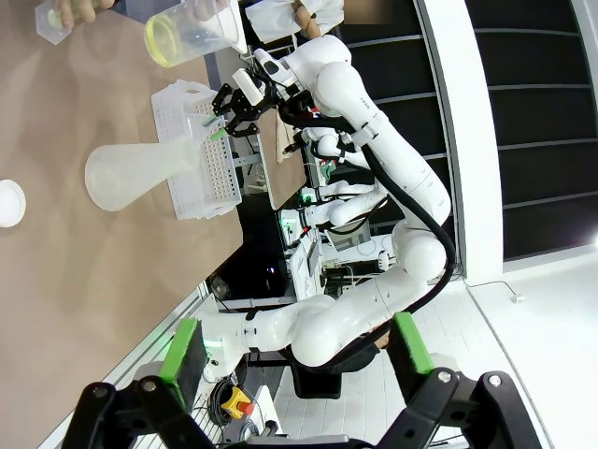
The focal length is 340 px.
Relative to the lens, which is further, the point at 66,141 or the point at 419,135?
the point at 419,135

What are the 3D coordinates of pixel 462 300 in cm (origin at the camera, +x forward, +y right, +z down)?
(425.5, 227.1, 97.7)

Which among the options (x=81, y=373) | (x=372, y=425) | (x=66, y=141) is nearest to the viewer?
(x=81, y=373)

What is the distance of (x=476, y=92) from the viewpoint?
4.035 m

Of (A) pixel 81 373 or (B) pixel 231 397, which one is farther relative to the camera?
(B) pixel 231 397

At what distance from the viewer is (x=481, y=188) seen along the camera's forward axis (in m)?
4.385

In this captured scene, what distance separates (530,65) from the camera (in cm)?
376.4

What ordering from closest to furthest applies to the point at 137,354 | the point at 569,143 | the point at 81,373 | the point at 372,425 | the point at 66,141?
the point at 81,373 < the point at 66,141 < the point at 137,354 < the point at 372,425 < the point at 569,143

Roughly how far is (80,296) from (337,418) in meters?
3.020

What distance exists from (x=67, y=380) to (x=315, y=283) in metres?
2.130

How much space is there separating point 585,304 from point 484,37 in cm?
397.2

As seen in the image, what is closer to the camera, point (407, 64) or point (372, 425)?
point (372, 425)

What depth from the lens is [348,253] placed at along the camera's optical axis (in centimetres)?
302.7

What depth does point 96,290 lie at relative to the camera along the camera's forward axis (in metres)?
0.419

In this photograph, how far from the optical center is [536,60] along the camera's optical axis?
370.5 centimetres

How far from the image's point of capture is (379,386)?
3.110 m

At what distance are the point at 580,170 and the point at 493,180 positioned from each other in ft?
5.721

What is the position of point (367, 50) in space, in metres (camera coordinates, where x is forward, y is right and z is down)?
(4.420, 1.016, -2.630)

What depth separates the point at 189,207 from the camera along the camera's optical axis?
65.6 centimetres

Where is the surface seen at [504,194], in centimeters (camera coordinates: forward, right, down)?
(442.9, 309.9, -54.4)

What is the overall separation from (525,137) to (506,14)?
192.0 cm

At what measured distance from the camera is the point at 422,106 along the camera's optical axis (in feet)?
14.737

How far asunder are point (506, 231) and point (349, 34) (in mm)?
3829
